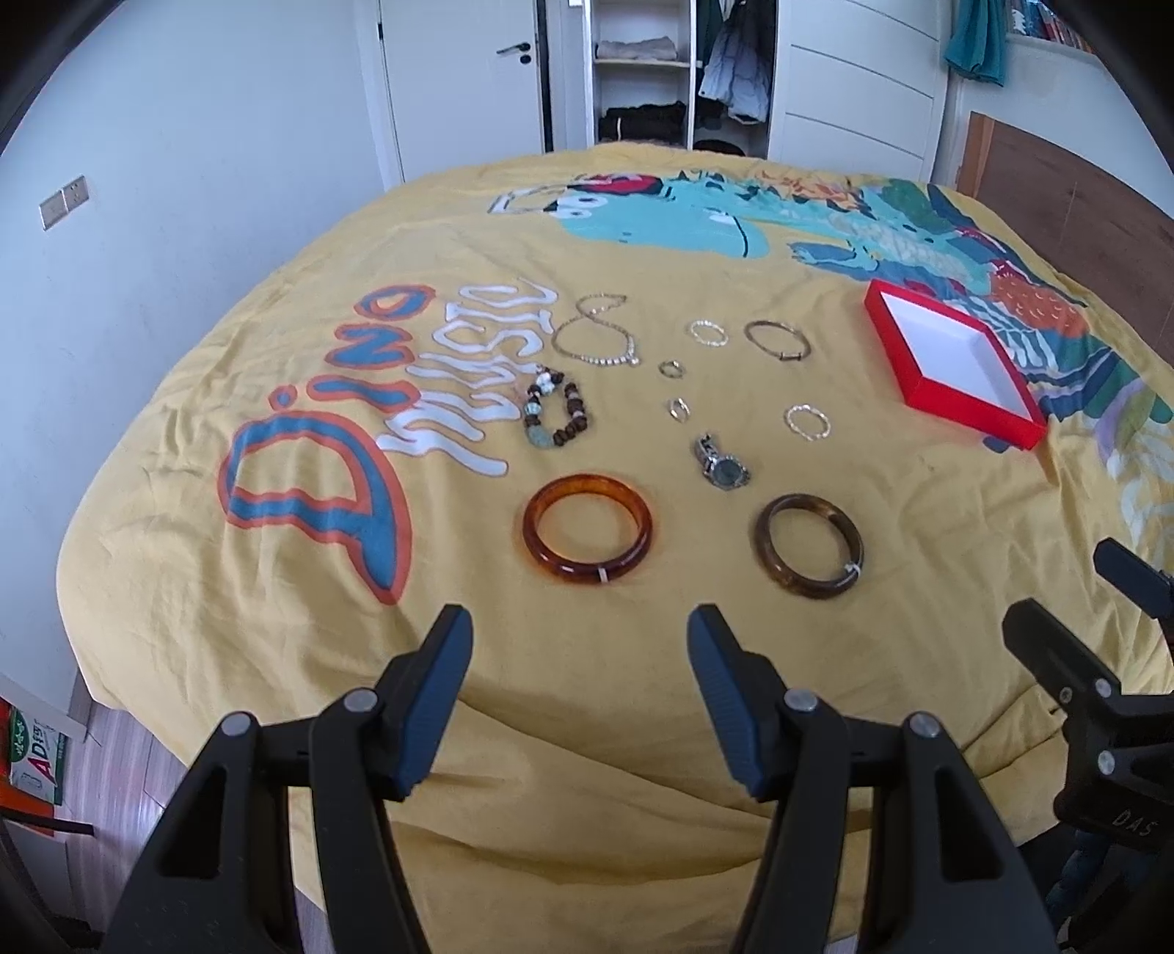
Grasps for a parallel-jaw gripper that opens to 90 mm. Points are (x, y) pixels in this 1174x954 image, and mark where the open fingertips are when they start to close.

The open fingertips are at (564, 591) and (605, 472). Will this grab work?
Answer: Yes

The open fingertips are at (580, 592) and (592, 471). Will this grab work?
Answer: Yes

